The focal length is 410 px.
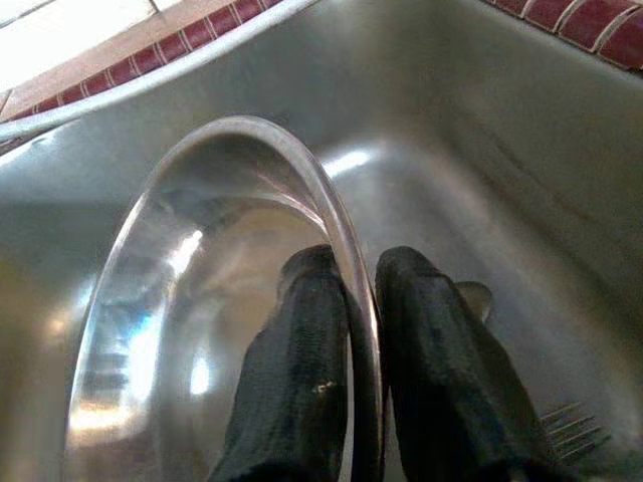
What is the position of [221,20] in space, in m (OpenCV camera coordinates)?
(-0.068, -0.148, 0.271)

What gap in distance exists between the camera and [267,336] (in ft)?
0.218

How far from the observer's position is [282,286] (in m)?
0.087

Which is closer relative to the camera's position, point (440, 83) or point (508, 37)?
point (508, 37)

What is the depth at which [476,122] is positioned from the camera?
0.260m

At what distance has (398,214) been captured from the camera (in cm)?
32.0

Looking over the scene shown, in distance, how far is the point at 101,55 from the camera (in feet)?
0.993

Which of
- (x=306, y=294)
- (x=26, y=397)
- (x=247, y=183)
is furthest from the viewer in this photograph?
(x=26, y=397)

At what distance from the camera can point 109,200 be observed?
0.306m

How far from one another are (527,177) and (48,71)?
36.6 cm

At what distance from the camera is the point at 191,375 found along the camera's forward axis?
169 millimetres

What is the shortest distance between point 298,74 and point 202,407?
22.8 cm

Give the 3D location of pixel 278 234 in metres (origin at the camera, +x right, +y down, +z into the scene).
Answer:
(-0.015, 0.000, 0.144)

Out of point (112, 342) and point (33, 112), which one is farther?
point (33, 112)

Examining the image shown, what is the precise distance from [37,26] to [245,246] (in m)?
0.289

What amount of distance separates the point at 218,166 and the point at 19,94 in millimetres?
268

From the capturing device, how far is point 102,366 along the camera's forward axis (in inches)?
6.93

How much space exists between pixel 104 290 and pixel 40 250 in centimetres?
18.0

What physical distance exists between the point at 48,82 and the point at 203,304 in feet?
0.831

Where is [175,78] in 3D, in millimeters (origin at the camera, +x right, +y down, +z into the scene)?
(-98, -105, 265)

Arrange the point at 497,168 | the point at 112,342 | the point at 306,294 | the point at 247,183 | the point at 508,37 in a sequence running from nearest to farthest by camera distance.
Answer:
1. the point at 306,294
2. the point at 247,183
3. the point at 112,342
4. the point at 508,37
5. the point at 497,168

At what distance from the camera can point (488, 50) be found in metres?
0.219

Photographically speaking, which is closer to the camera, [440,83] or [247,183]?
[247,183]
